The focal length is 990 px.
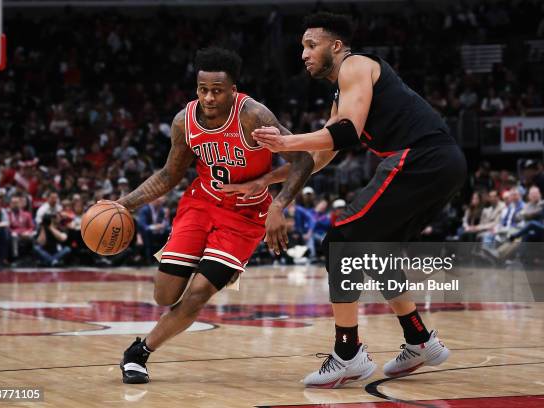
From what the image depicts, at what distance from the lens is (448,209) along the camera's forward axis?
1924 centimetres

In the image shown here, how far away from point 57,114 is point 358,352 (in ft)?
66.6

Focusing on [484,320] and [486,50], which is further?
[486,50]

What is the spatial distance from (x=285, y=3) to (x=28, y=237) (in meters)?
14.4

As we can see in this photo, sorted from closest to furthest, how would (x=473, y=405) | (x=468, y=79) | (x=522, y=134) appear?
(x=473, y=405)
(x=522, y=134)
(x=468, y=79)

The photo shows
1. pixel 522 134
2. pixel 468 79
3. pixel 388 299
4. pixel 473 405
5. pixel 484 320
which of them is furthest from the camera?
pixel 468 79

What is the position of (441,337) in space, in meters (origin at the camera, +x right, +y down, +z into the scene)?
(1.30, 1.03, 7.58)

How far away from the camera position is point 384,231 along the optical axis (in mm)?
5370

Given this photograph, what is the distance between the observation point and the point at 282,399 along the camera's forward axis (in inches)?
194

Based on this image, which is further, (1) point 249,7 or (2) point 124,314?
(1) point 249,7

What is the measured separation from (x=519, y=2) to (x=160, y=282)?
81.8ft

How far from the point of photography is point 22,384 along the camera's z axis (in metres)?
5.27

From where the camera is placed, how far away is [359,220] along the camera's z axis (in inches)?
210

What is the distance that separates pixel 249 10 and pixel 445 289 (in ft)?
63.5

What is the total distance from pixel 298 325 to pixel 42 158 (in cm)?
1575

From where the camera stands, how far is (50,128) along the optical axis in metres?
24.4

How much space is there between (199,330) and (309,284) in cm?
576

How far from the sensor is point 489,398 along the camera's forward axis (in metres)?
4.90

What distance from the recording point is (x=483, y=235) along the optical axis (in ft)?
56.4

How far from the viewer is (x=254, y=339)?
742 centimetres

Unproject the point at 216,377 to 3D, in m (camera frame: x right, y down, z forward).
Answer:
(-0.32, 0.99, 5.63)

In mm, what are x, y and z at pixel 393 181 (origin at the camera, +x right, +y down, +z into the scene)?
(661, -122, 5366)

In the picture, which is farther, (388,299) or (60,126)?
(60,126)
